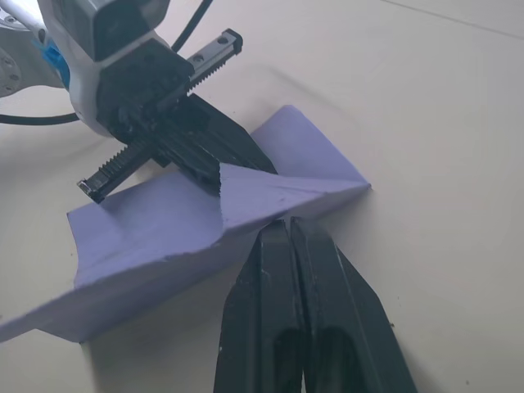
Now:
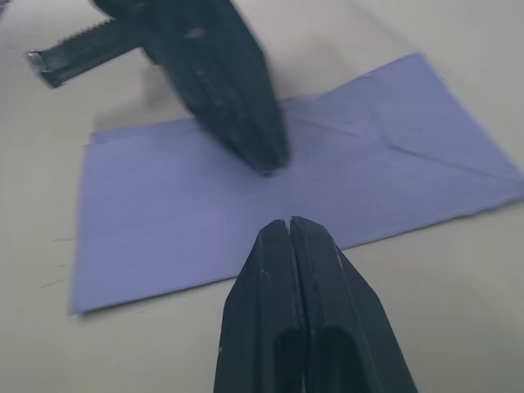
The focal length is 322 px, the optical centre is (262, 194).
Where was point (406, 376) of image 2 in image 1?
on the gripper
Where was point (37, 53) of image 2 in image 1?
[83, 181]
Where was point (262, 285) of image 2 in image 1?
on the gripper
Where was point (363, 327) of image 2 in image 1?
on the gripper
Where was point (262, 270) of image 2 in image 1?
on the gripper
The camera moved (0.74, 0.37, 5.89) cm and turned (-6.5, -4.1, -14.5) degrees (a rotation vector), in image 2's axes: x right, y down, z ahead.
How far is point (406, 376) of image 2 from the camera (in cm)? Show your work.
Match in image 1: it moves with the camera, so can't triangulate
Depth ~ 5.3 cm
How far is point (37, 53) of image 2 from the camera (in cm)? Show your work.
Match in image 1: (83, 181)
Lens distortion: small
Without the rotation = (83, 181) rotated by (6.5, 4.1, 14.5) degrees = (122, 105)
Parallax in x = 122 - 37 = 85 px
Pixels from centre = 122 - 262 = -140 px
Depth = (focal length * move right - pixels from centre * move ahead) / parallax = (322 * 0.74 - (-140) * 5.89) / 85 = (238.28 - (-824.6)) / 85 = 1062.88 / 85 = 12.5 cm
